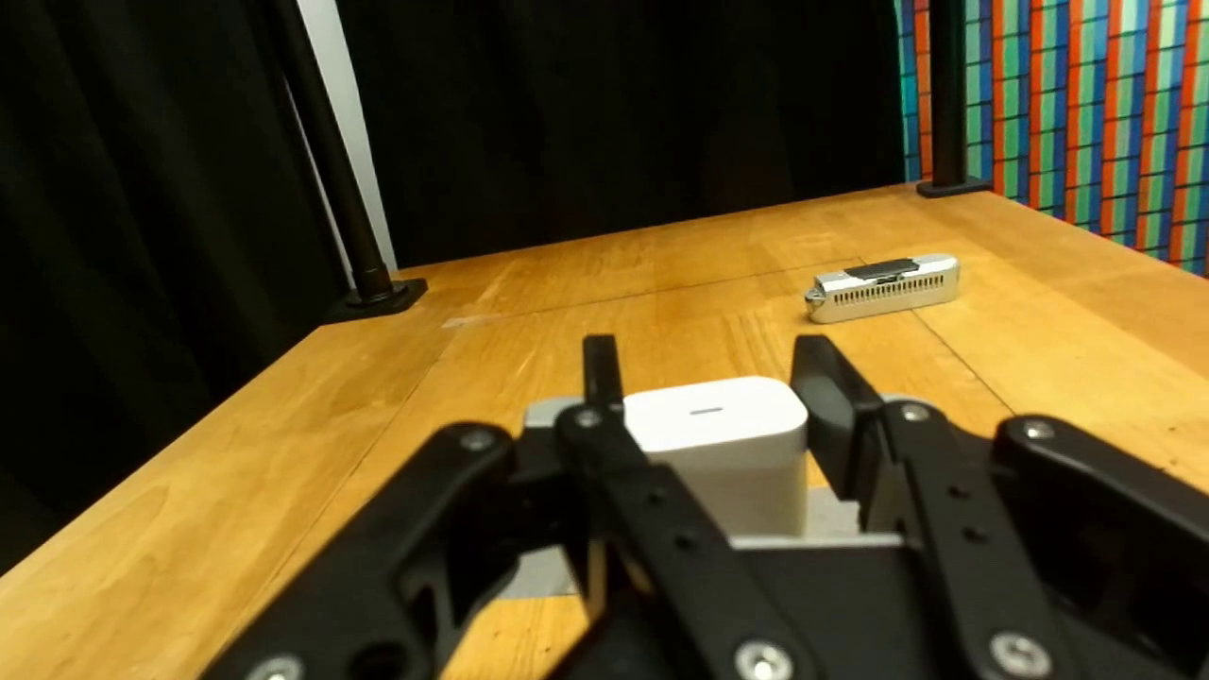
[INFO] the silver gadget at x=888, y=288 estimated length: 9.0 cm
[INFO] the silver gadget at x=888, y=288 grip opening: 3.0 cm
[INFO] farther from lens, the silver gadget at x=888, y=288 or the multicoloured striped panel at x=1123, y=114: The multicoloured striped panel
